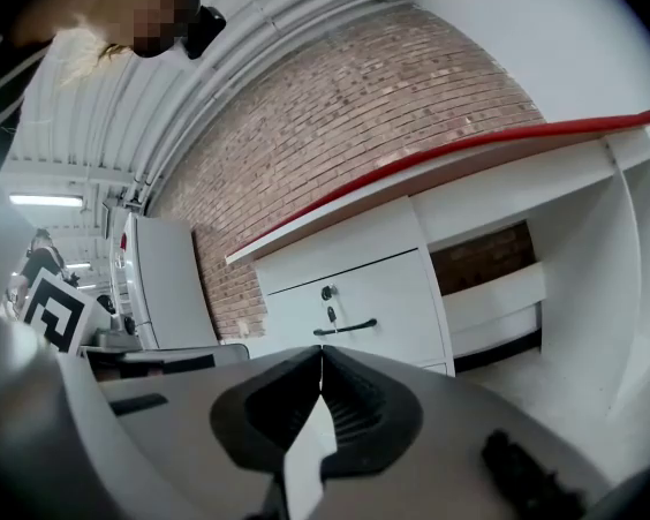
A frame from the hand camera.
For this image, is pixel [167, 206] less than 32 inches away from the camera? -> nope
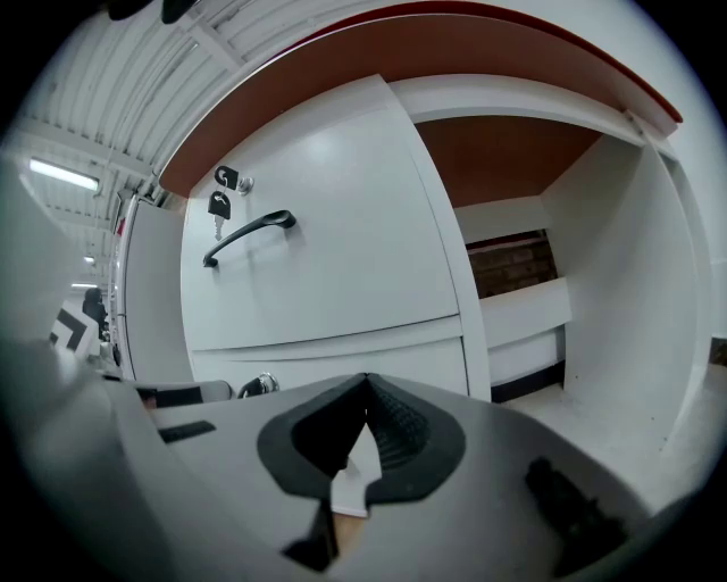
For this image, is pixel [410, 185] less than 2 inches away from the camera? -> nope
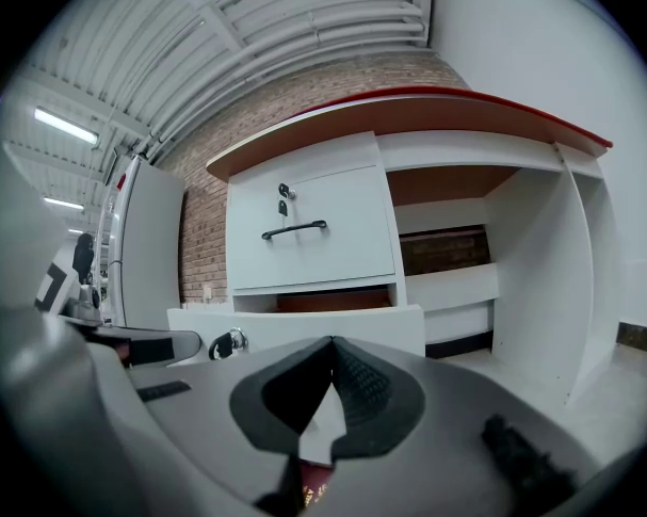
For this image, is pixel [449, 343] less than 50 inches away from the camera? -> yep
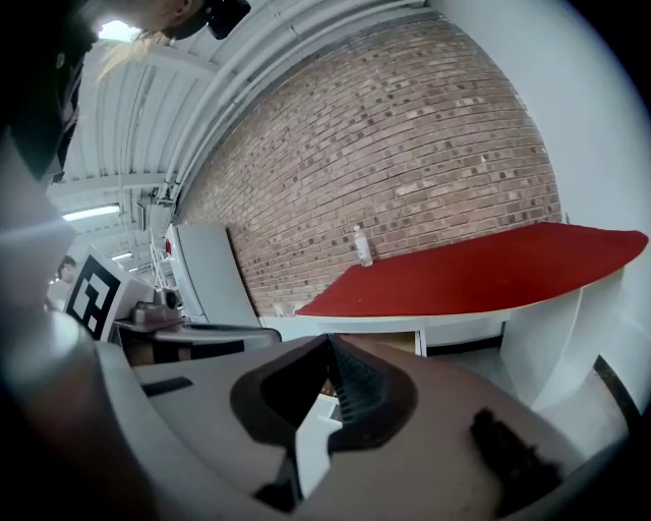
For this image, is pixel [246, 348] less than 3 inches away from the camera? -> nope
